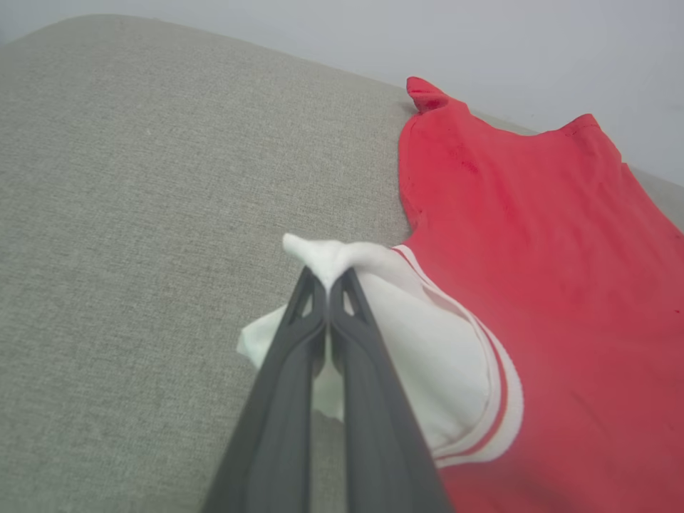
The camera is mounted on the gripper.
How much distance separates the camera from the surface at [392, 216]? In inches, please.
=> 9.9 in from the camera.
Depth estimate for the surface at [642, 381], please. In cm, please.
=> Roughly 22.5 cm from the viewpoint.
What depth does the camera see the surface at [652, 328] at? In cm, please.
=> 25.3 cm or so.
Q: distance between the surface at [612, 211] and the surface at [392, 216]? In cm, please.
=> Approximately 23.2 cm.
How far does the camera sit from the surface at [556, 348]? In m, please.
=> Maybe 0.223 m.
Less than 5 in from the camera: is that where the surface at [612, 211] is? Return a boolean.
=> false
